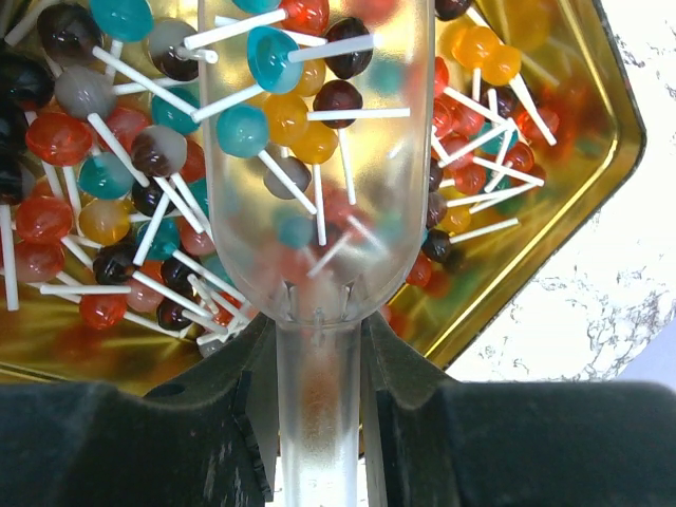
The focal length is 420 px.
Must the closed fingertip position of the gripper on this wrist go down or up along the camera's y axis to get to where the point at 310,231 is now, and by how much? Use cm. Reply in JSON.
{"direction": "up", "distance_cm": 2.6}

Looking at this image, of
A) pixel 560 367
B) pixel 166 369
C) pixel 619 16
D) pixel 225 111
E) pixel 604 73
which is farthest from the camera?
pixel 560 367

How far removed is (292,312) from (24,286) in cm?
8.8

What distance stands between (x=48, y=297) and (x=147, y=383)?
44 millimetres

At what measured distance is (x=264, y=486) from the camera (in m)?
0.088

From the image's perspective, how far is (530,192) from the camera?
0.174m

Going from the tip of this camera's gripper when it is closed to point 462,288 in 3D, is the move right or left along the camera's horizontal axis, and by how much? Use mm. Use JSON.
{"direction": "right", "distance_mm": 59}

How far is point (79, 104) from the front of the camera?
4.03 inches

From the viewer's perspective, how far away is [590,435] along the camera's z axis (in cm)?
3.1

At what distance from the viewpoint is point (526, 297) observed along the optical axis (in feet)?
0.850

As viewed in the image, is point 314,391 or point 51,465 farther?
point 314,391

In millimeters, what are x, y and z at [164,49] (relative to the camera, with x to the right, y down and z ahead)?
(-47, -55, 108)

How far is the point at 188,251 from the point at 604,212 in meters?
0.237

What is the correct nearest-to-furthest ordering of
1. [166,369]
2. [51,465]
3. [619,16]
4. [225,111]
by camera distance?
[51,465] < [225,111] < [166,369] < [619,16]

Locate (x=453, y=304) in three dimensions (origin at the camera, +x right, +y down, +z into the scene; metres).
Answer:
(0.049, 0.021, 0.180)

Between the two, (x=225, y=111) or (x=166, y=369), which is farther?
(x=166, y=369)

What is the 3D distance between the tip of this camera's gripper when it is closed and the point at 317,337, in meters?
0.033

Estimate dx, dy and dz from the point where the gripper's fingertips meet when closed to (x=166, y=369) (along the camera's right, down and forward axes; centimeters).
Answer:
(-6.1, 2.4, 0.9)

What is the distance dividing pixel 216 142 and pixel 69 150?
0.038 m

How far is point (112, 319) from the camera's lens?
0.456ft

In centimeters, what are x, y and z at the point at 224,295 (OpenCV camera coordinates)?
(-4.2, 1.4, 15.1)

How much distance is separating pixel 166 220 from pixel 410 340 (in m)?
0.115

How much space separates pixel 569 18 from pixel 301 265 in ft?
0.371

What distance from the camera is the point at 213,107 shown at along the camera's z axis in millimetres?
106

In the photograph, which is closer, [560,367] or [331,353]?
[331,353]

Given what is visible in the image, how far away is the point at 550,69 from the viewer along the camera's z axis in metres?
0.149

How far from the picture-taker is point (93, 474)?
0.035 m
